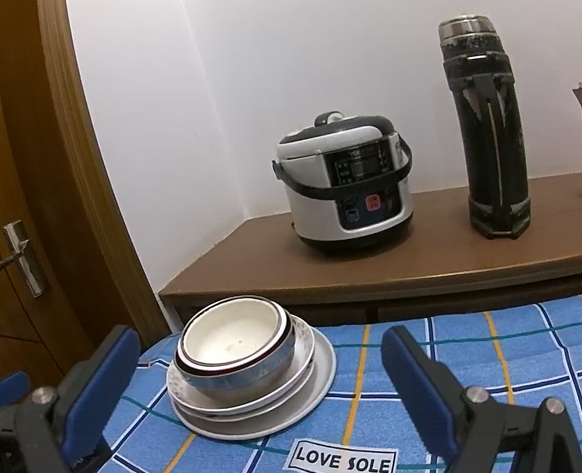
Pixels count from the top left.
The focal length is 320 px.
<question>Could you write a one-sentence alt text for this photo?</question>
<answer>A robot gripper reaches over a blue checked cloth with stacked bowls and plates, with a rice cooker and a tall flask on a brown surface behind.</answer>
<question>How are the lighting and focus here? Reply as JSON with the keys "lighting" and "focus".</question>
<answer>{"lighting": "moderate indoor light", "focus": "mostly sharp"}</answer>
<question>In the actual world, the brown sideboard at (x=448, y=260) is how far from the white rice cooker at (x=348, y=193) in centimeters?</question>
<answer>17.1 centimeters</answer>
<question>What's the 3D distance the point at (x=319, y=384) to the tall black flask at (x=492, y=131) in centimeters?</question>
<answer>38.2 centimeters</answer>
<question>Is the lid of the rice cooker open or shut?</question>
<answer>Shut</answer>
